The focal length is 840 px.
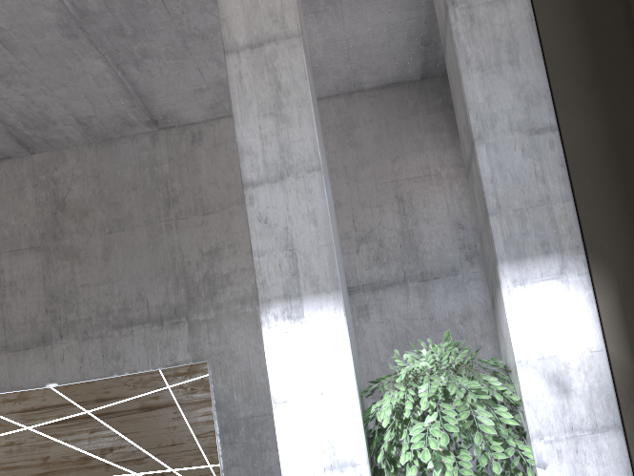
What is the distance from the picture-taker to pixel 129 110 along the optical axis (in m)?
7.69

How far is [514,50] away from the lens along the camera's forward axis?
4214 millimetres

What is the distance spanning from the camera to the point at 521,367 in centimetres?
377

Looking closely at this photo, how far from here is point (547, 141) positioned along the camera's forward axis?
4.06m

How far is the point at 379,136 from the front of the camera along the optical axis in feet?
25.8

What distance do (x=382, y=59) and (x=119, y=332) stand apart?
338 cm

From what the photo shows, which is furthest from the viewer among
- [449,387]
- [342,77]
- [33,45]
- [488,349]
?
[342,77]

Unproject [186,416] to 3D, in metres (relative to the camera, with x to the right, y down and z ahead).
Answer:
(-1.16, 1.58, 7.29)

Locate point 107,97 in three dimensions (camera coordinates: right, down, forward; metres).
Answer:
(-1.81, -1.19, 7.43)

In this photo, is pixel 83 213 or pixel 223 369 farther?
pixel 83 213

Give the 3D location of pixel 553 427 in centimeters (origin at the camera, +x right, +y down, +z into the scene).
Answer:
(106, 85, 368)

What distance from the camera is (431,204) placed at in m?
7.60

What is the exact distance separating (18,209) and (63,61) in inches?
75.0

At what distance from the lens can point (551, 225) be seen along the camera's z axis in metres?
3.94

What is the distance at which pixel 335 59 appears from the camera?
7389 millimetres

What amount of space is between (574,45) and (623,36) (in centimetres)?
24

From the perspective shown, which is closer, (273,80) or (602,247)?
(602,247)

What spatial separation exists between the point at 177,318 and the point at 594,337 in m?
4.59

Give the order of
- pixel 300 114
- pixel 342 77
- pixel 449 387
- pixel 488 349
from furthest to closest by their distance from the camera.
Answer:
1. pixel 342 77
2. pixel 488 349
3. pixel 300 114
4. pixel 449 387

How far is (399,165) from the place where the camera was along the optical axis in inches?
305

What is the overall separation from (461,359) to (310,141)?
1.30 metres

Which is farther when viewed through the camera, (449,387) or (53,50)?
(53,50)

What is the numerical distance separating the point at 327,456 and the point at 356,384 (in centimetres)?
36
